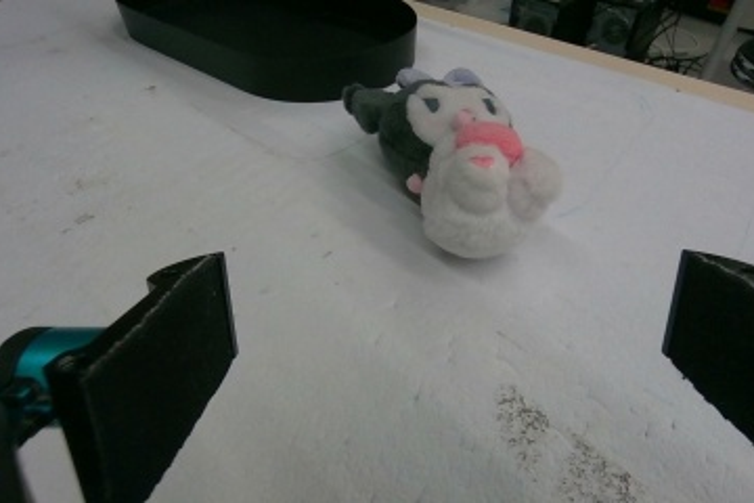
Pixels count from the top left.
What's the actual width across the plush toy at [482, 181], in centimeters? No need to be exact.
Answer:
6
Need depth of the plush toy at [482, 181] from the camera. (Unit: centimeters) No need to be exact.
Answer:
16
